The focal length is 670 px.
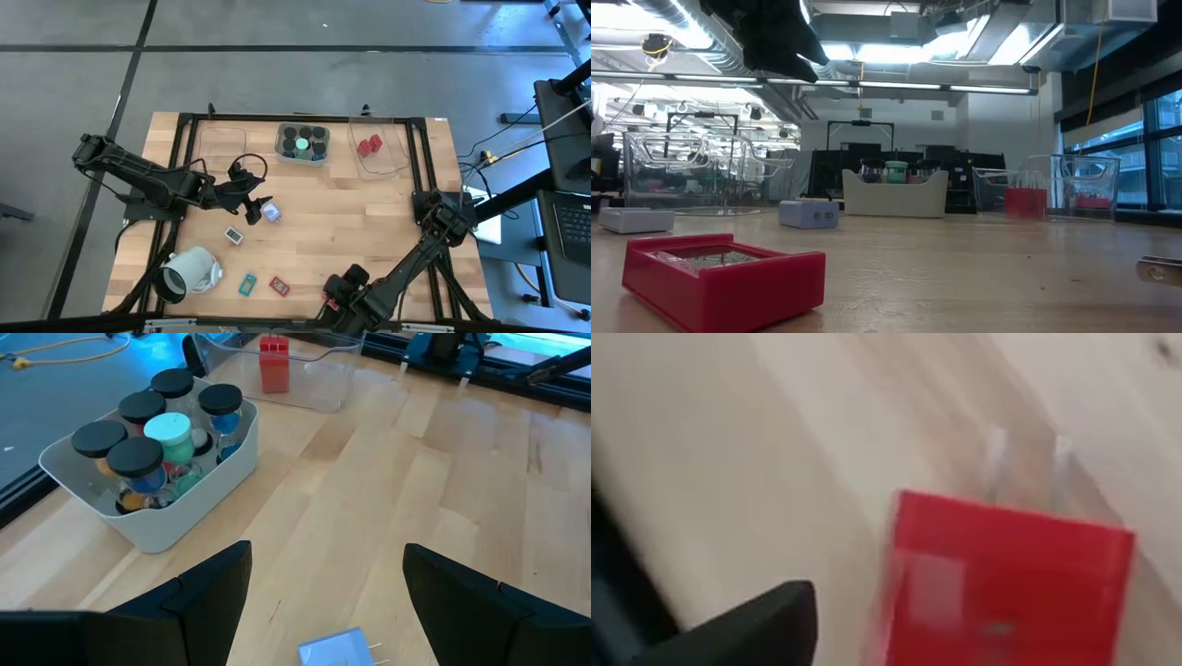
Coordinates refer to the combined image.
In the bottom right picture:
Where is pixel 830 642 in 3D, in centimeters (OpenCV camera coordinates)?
(-1.2, 3.3, 15.8)

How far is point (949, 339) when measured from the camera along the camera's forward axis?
0.154 m

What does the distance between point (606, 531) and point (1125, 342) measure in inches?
5.09

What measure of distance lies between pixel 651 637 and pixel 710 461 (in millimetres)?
43

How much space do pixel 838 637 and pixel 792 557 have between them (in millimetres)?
21

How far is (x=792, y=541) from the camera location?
16.1 centimetres

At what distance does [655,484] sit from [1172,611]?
12.4 cm

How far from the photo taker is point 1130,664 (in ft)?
0.462

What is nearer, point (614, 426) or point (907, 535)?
point (907, 535)

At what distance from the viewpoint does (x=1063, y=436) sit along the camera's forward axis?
0.147m

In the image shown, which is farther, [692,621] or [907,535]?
[692,621]

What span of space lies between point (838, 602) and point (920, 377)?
5.5 centimetres

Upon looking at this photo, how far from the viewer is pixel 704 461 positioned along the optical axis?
16.7cm

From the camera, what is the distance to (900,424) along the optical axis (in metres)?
0.156

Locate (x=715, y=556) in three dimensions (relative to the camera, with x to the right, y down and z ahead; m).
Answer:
(-0.039, 0.013, 0.165)

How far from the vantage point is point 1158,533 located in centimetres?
14.1

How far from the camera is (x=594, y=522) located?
17.0 centimetres

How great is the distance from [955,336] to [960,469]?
1.22 inches

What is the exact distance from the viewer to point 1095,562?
126 mm

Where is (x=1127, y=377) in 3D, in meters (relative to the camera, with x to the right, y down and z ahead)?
(0.054, -0.028, 0.144)
